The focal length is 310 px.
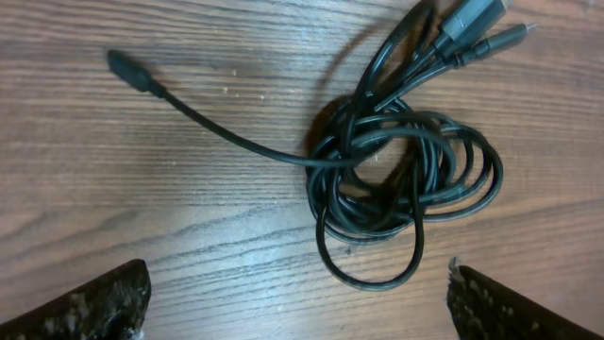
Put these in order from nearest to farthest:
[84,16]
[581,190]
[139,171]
[84,16], [139,171], [581,190]

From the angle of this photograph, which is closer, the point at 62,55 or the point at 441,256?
the point at 62,55

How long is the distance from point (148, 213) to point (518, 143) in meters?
0.24

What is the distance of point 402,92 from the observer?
0.17 m

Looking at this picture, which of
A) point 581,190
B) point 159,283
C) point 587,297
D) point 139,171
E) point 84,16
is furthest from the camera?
point 587,297

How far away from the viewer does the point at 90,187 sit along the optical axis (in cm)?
17.4

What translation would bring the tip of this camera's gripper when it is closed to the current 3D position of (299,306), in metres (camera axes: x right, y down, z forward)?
(-0.002, 0.064, 0.125)

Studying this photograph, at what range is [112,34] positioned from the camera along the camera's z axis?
0.15 m

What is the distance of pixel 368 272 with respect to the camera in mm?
219

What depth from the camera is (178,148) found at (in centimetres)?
17.4

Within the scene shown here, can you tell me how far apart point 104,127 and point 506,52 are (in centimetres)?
23.5

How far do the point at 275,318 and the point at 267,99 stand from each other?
15.4 cm

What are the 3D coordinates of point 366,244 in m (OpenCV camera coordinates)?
(0.043, 0.050, 0.210)

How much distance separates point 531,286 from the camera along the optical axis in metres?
0.25

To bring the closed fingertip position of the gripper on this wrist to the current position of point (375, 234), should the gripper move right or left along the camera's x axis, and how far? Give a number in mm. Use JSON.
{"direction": "right", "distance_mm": 45}

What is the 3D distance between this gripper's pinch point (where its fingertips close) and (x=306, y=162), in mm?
71

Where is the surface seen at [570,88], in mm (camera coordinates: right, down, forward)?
(172, -53, 196)

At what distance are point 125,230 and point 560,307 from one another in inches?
13.58

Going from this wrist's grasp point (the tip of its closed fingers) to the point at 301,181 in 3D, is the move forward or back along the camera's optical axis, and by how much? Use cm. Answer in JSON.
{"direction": "forward", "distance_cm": 9.5}

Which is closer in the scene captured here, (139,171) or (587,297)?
(139,171)

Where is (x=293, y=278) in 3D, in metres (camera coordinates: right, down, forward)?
(-0.006, 0.074, 0.212)

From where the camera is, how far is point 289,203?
193 mm

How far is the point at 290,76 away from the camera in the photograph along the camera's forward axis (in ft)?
0.56

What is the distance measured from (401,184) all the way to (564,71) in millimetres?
127

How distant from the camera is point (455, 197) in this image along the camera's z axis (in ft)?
0.62

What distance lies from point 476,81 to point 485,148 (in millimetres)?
41

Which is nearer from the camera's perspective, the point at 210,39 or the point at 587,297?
the point at 210,39
